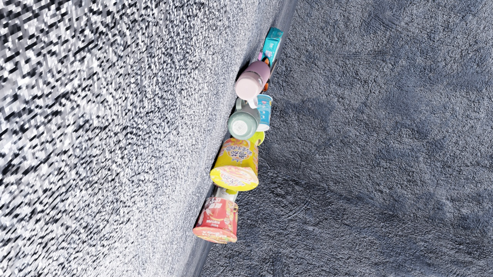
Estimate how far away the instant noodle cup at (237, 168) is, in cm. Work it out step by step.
Opposite edges: (234, 137), (234, 191)
Actual size across the line of sight ≈ 15.4 cm
Size in pixels = 191 − 137 = 54 px
Focal length ≈ 350 px
Distance = focal length × actual size ÷ size in pixels = 350 × 15.4 ÷ 54 = 99.8 cm
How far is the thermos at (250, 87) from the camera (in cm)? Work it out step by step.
Opposite edges: (260, 60), (244, 100)
Actual size across the line of sight ≈ 10.9 cm
Size in pixels = √((260 − 244)² + (100 − 60)²) = 43 px
Distance = focal length × actual size ÷ size in pixels = 350 × 10.9 ÷ 43 = 88.7 cm
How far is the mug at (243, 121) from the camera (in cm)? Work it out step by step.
Opposite edges: (248, 104), (235, 138)
Actual size across the line of sight ≈ 10.3 cm
Size in pixels = √((248 − 235)² + (138 − 104)²) = 36 px
Distance = focal length × actual size ÷ size in pixels = 350 × 10.3 ÷ 36 = 100.1 cm
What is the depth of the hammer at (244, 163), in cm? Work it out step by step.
Opposite edges: (263, 132), (227, 192)
Actual size across the line of sight ≈ 26.4 cm
Size in pixels = √((263 − 227)² + (192 − 132)²) = 70 px
Distance = focal length × actual size ÷ size in pixels = 350 × 26.4 ÷ 70 = 132.0 cm
